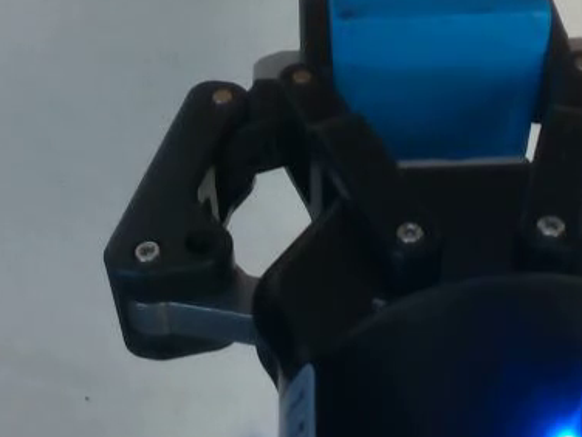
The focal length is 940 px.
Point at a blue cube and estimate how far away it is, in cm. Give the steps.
Location: (440, 14)
Edge pixels: (332, 39), (549, 29)
Size in the image = √((549 - 332)² + (39 - 29)²) = 217 px
Real size ≈ 4.1 cm
Distance from the camera = focal length · real size / size in the image = 940 · 4.1 / 217 = 17.8 cm
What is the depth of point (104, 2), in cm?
46.0
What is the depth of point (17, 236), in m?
0.57
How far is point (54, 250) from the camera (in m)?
0.58
